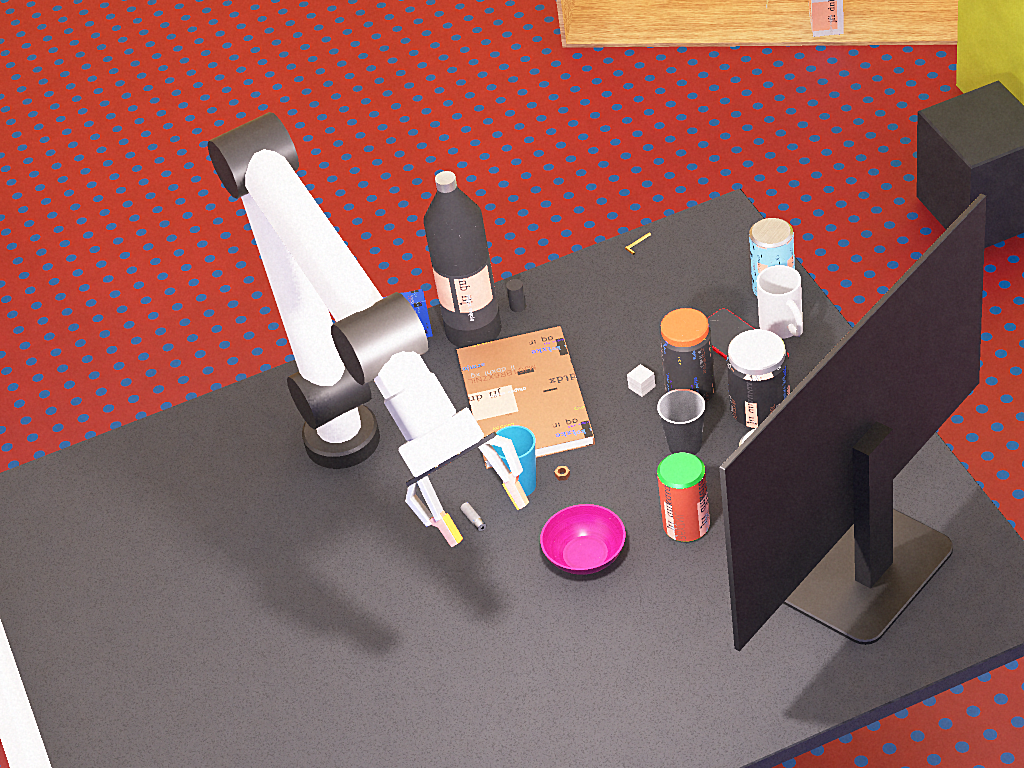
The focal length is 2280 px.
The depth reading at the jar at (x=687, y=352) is 3.29m.
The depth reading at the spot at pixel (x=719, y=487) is 3.26m.
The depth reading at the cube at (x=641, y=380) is 3.39m.
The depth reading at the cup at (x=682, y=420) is 3.33m.
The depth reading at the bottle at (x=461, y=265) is 3.40m.
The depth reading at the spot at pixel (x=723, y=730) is 2.97m.
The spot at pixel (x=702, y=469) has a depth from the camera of 3.13m.
